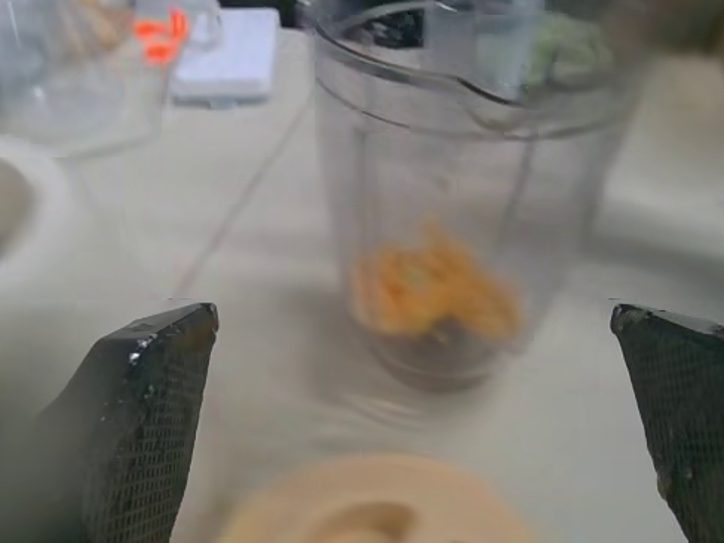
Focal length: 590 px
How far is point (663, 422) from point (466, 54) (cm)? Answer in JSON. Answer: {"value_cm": 21.8}
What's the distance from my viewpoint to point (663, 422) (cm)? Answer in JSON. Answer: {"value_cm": 8.4}
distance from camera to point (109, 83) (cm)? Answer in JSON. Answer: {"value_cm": 54.4}
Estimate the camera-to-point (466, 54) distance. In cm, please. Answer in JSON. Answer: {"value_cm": 26.5}
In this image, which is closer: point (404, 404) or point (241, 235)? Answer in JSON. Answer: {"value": "point (404, 404)"}
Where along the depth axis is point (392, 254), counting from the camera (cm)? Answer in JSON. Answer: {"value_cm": 22.4}
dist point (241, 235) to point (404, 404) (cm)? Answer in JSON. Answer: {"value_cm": 16.8}
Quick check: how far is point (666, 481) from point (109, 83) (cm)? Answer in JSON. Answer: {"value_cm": 58.0}
